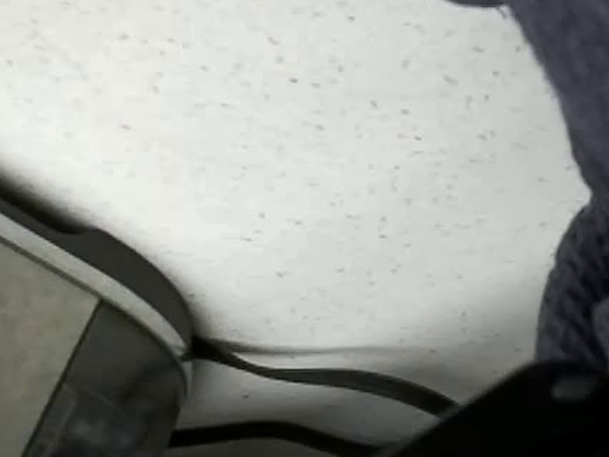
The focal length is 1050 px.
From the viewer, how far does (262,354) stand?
20.41 inches

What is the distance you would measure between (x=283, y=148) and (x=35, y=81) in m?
0.086

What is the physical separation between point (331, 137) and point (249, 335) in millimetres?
155

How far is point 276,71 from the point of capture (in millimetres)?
358

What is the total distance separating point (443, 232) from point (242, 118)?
3.55 inches

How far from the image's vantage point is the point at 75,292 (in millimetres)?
433

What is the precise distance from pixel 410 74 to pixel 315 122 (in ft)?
0.147

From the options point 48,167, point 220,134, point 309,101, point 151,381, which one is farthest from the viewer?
point 151,381

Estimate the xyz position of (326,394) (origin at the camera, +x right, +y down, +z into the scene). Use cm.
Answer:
(1.2, 8.0, 52.2)

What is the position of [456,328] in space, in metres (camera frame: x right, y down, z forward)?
(0.067, 0.045, 0.468)

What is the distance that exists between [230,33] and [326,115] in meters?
0.045

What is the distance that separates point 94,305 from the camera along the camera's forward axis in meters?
0.437

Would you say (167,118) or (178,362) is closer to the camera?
(167,118)

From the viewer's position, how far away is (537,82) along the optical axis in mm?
334

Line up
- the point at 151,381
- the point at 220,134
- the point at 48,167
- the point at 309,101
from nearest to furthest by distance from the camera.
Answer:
the point at 309,101 → the point at 220,134 → the point at 48,167 → the point at 151,381

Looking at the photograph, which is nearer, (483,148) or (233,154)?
(483,148)

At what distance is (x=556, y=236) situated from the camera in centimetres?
39.8

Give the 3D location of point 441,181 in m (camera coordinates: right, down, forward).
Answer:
(0.051, -0.017, 0.387)

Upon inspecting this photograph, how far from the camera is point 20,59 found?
0.382 m

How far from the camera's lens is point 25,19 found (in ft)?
1.198

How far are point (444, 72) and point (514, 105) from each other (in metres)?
0.027

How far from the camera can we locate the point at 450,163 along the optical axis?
377 mm

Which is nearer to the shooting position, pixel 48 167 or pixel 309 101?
pixel 309 101
